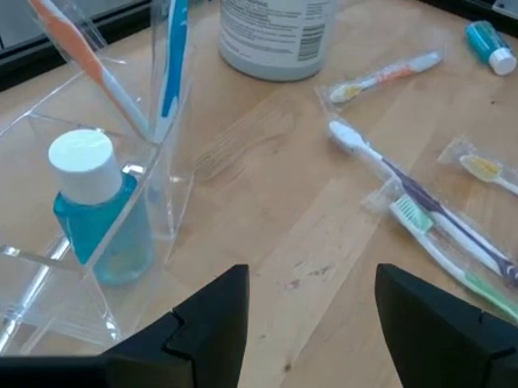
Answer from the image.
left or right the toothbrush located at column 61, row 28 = left
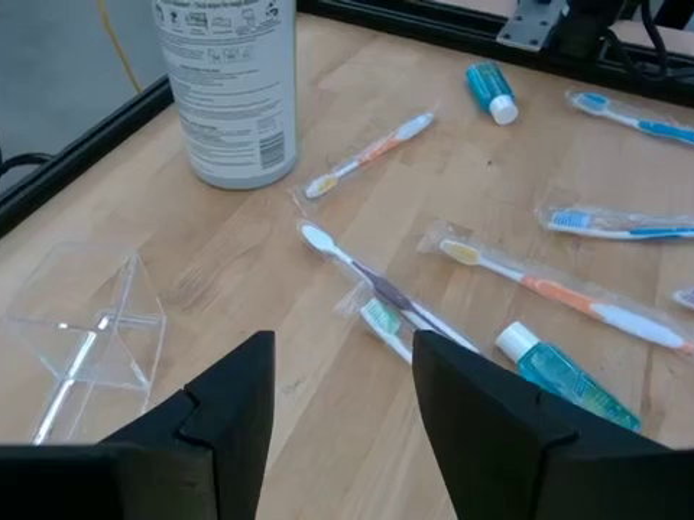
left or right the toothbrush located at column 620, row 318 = right
